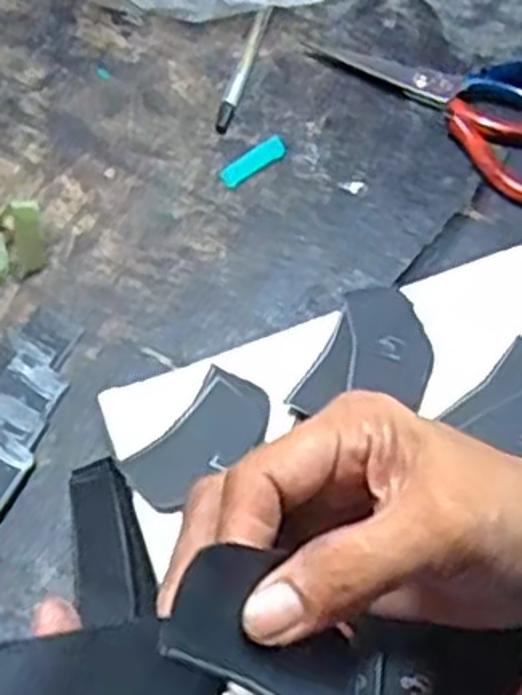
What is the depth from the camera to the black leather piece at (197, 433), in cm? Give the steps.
Edges: (254, 384), (144, 500)
Physical size across the view ≈ 6.5 cm
Apparent size = √((254 - 144)² + (500 - 384)²) = 160 px
Focal length ≈ 940 px
Depth = focal length × physical size / apparent size = 940 × 6.5 / 160 = 38.2 cm
